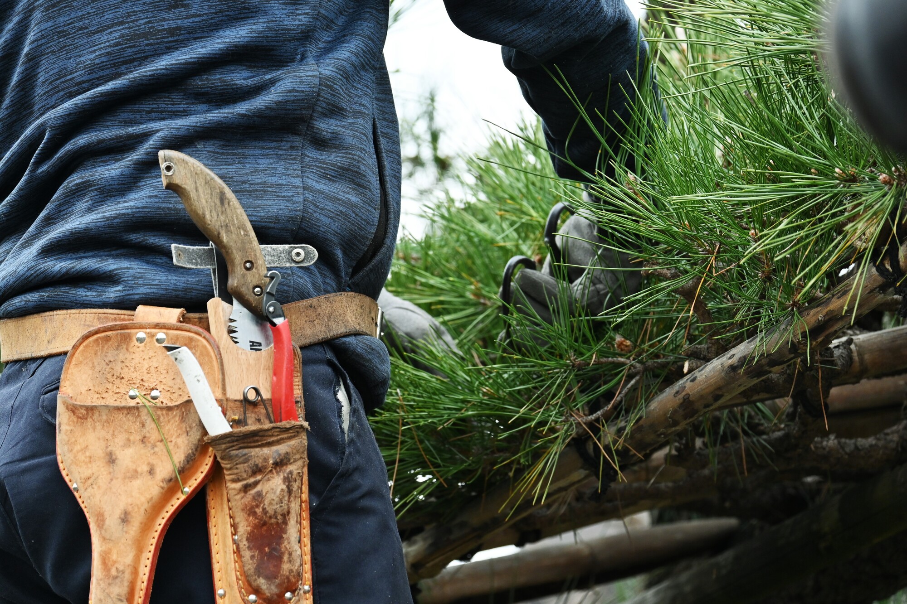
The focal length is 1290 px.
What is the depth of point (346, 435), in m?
1.051
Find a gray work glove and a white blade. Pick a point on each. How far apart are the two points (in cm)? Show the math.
Gray work glove: pixel (578, 275), depth ~ 142.3 cm
White blade: pixel (199, 392), depth ~ 96.9 cm
Difference in the image plane ~ 34.3 cm
Depth difference = 142.3 - 96.9 = 45.4 cm
Distance = sqrt(difference in the image plane**2 + depth difference**2) = sqrt(34.3**2 + 45.4**2) = 56.9 cm
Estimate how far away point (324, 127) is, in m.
1.077
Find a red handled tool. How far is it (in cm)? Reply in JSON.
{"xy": [280, 355], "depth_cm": 99.7}
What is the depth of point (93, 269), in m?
1.012
